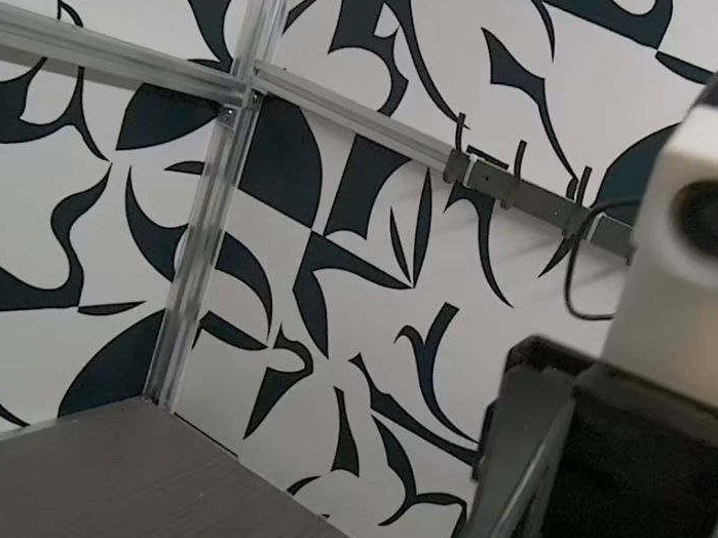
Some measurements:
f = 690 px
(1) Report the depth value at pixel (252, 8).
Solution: Approx. 93.3 cm.
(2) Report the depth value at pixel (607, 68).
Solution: Approx. 74.2 cm.
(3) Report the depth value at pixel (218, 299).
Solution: Approx. 101.4 cm.
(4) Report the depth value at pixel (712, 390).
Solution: Approx. 17.1 cm.
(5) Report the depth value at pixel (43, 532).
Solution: Approx. 70.3 cm.
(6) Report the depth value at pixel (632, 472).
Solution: Approx. 17.4 cm.
